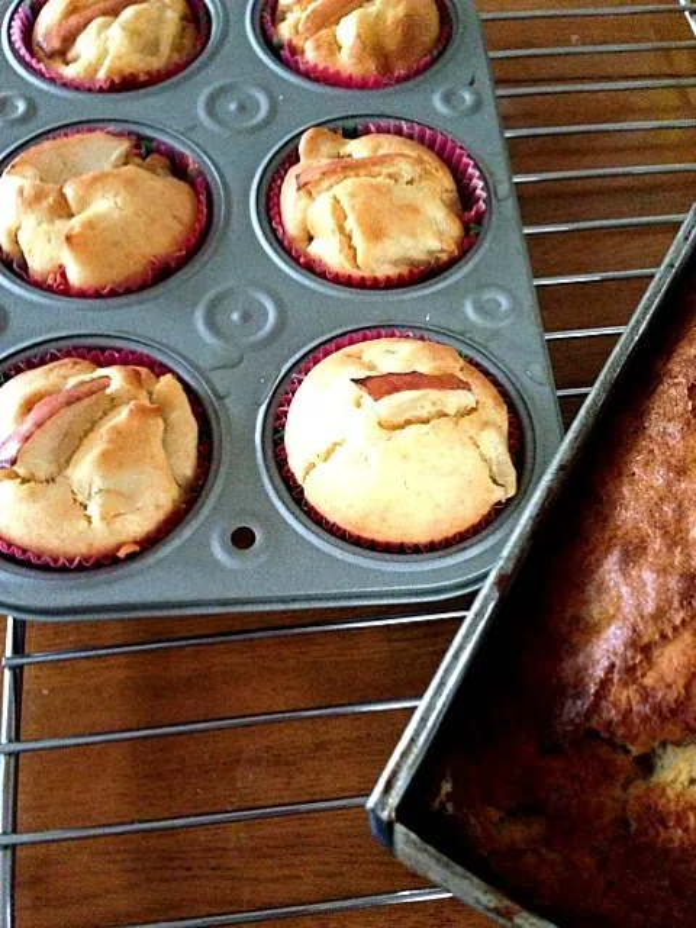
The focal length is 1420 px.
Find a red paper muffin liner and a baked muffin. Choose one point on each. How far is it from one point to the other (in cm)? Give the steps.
Red paper muffin liner: at (334, 525), depth ≈ 38.0 cm
Baked muffin: at (400, 442), depth ≈ 38.0 cm
Gap across the image ≈ 2.8 cm
Depth gap = 38.0 − 38.0 = 0.0 cm
Straight-line distance = √(gap across the image² + depth gap²) = √(2.8² + 0.0²) = 2.8 cm
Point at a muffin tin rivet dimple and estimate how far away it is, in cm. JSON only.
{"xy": [235, 106], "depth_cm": 45.3}
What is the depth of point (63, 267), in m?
0.413
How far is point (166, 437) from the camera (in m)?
0.388
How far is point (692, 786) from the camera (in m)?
0.313
